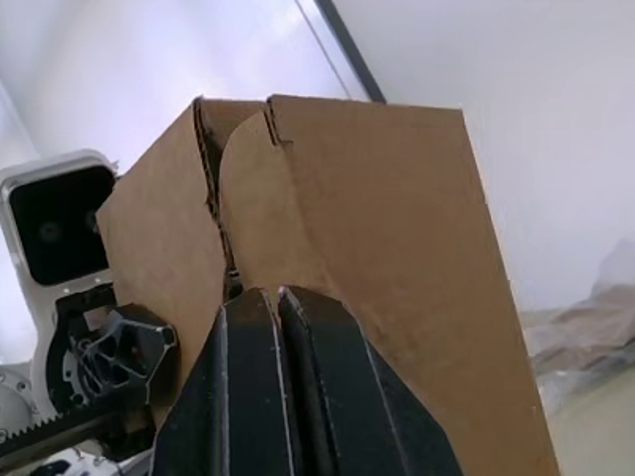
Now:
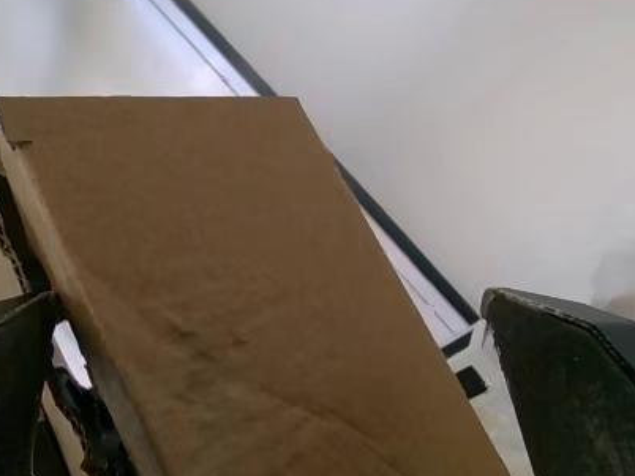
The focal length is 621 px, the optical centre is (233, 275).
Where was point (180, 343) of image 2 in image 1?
moved
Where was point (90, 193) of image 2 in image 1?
moved
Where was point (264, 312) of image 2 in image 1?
moved
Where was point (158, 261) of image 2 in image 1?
moved
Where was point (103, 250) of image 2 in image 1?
moved
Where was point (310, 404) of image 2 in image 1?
moved
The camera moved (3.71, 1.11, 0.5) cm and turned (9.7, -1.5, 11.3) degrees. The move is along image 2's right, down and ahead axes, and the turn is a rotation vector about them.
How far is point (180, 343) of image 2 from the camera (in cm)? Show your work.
In image 1: it moved, so can't triangulate
Depth ≈ 9.2 cm
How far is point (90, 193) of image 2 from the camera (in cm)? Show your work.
In image 1: it moved, so can't triangulate
Depth ≈ 9.9 cm
